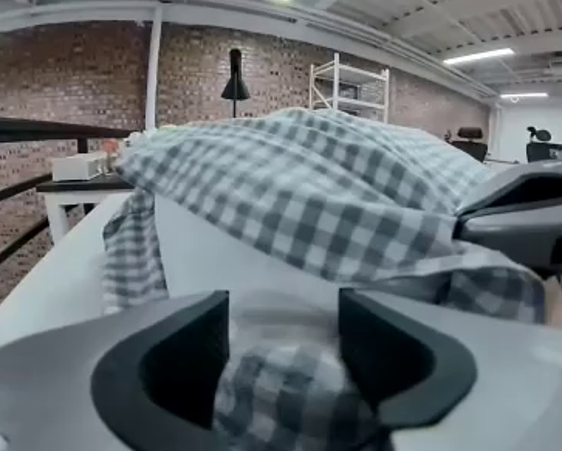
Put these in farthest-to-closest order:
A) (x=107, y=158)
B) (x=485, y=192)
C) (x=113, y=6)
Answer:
(x=113, y=6) → (x=107, y=158) → (x=485, y=192)

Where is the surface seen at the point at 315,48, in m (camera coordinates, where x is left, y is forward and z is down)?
(-0.505, 2.766, -2.545)

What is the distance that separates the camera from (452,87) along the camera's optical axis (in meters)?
3.898

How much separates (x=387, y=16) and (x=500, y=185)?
13.787 feet

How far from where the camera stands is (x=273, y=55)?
2613 millimetres

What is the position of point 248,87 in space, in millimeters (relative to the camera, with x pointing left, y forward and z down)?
(433, 2664, -1771)

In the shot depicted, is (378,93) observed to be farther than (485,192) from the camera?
Yes

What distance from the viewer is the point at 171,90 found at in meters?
2.350

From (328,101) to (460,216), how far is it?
3071 millimetres

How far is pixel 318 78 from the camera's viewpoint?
114.82 inches

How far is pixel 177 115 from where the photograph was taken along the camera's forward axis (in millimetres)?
2484

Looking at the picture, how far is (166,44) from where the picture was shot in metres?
2.111

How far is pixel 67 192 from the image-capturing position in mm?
636

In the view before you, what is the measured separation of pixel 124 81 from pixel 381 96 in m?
3.790

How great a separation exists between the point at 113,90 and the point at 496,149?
7428 millimetres

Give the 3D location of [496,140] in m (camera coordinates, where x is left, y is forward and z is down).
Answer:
(-5.128, 4.096, -1.762)

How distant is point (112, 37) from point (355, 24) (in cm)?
317.8

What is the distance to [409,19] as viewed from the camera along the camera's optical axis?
236.4cm

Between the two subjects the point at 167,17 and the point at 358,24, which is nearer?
the point at 167,17

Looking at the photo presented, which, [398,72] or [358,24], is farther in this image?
[398,72]

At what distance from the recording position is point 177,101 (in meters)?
2.422

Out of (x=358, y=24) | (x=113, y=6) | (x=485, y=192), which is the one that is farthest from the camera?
(x=358, y=24)

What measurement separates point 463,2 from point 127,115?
177.38 inches
